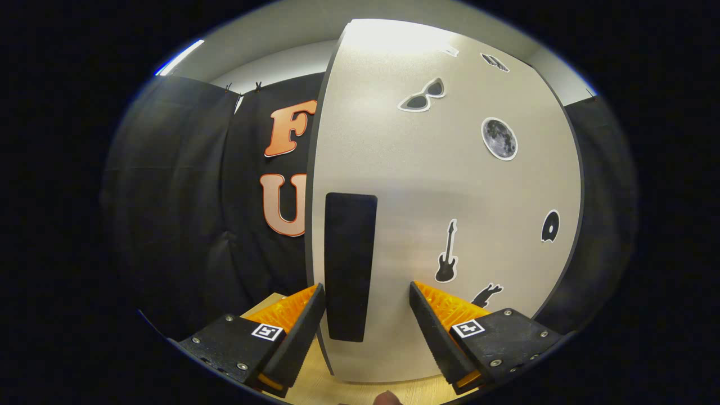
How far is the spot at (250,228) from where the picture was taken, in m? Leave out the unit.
0.709

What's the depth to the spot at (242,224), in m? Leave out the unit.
0.712

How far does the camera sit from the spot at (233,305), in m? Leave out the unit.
0.625

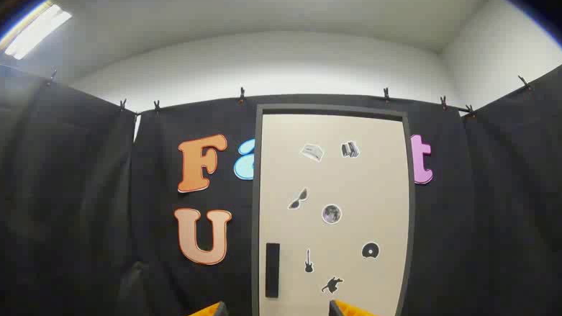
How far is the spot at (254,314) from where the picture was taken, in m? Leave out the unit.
0.438

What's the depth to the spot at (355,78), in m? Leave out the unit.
1.381

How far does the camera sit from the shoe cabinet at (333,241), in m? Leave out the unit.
0.482

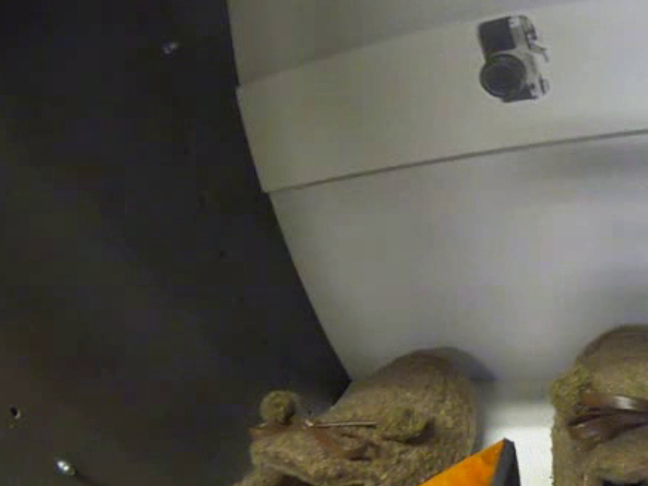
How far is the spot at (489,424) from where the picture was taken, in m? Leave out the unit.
0.252

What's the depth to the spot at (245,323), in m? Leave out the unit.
0.266

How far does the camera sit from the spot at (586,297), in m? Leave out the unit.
0.218

